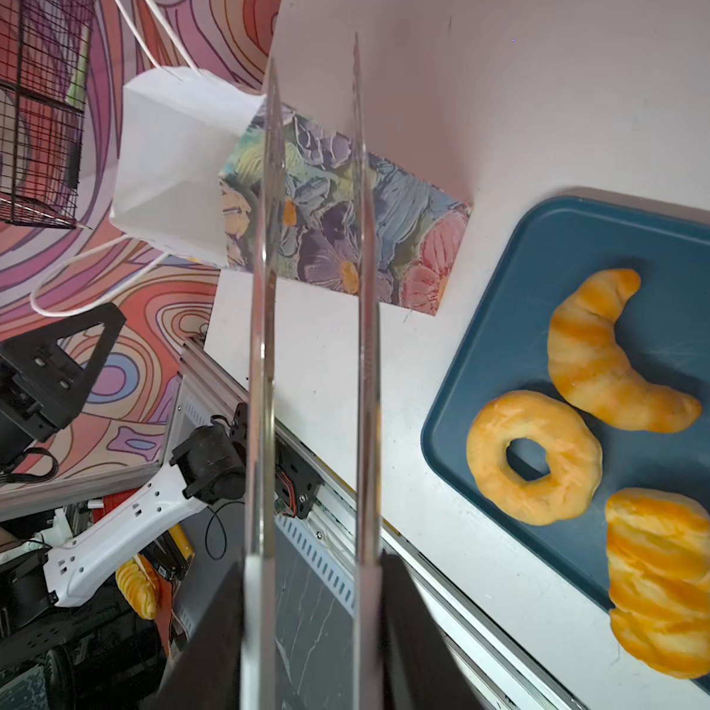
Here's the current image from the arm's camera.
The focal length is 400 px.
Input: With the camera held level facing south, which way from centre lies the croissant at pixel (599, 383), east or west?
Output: West
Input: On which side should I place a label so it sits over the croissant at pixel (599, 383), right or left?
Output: Right
